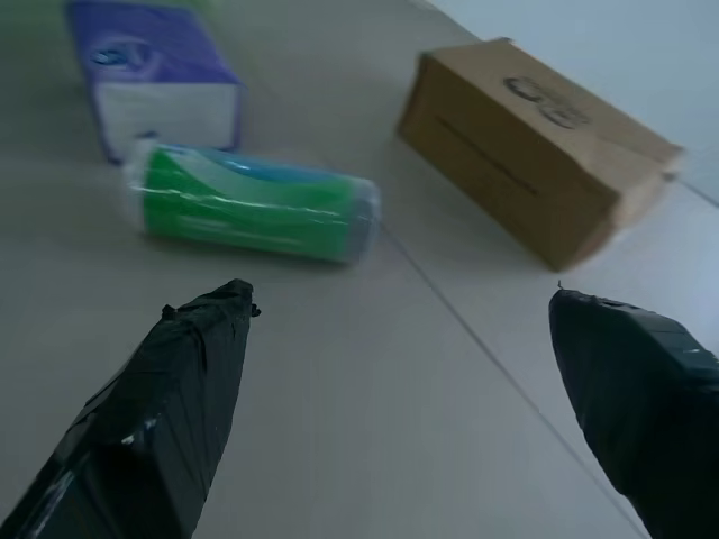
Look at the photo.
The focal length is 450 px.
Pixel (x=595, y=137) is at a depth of 33.6 cm.
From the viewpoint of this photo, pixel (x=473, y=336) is 28.3 cm away.
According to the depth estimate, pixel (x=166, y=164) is 25.1 cm from the camera.
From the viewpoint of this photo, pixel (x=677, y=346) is 6.7 cm away.
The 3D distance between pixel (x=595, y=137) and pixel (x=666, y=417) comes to 33.1 cm.
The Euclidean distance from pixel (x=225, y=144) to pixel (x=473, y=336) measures 22.9 cm.
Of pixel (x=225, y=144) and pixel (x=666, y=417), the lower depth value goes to pixel (x=666, y=417).
